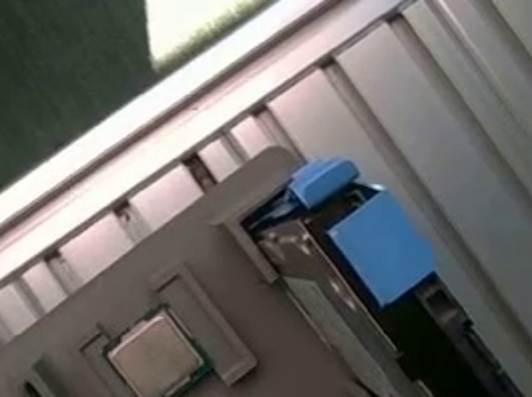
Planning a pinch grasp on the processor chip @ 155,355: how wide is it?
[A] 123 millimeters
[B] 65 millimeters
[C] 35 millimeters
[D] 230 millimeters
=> [C]
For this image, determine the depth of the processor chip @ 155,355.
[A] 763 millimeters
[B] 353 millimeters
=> [B]
